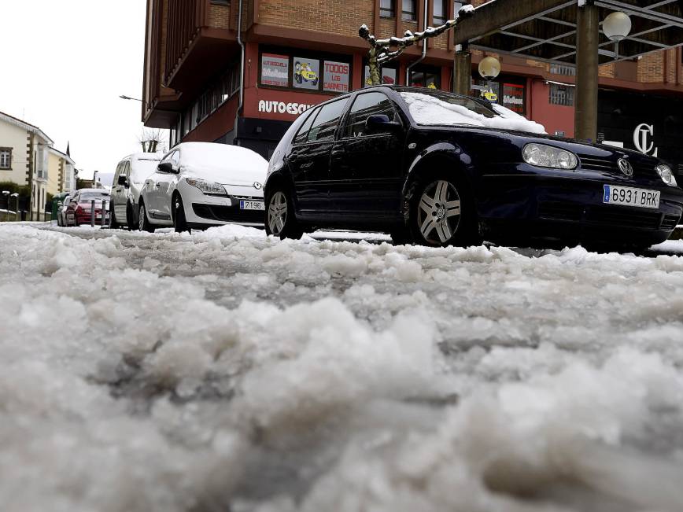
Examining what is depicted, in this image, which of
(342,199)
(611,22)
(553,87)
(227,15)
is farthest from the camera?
(553,87)

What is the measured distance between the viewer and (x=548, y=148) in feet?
15.3

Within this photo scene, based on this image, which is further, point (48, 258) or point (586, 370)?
point (48, 258)

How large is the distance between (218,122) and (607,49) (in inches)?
613

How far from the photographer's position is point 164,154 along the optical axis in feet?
40.7

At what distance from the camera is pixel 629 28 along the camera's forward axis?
29.3 ft

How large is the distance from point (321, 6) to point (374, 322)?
2073 centimetres

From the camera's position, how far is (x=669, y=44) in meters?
11.2

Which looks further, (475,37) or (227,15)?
(227,15)

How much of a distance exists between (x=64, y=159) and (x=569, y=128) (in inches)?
2639

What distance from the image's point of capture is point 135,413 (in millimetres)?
1058

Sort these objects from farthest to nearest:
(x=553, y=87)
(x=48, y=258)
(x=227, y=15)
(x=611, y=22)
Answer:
(x=553, y=87) > (x=227, y=15) > (x=611, y=22) > (x=48, y=258)

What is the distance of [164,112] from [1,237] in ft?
97.7

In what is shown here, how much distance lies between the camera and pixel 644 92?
2545cm

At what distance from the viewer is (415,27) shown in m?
22.3

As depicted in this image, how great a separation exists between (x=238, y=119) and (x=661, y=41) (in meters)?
12.7

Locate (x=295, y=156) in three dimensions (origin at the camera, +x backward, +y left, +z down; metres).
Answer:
(-6.90, 0.48, -1.04)

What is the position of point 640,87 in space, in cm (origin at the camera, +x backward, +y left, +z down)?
(-2515, -1139, -643)

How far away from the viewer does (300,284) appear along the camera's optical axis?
2.61 metres

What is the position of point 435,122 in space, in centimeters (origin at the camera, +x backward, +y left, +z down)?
(-535, -76, -108)

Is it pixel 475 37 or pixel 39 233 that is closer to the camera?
pixel 39 233

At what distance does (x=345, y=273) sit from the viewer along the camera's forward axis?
9.60 ft

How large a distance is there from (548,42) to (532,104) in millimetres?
13585
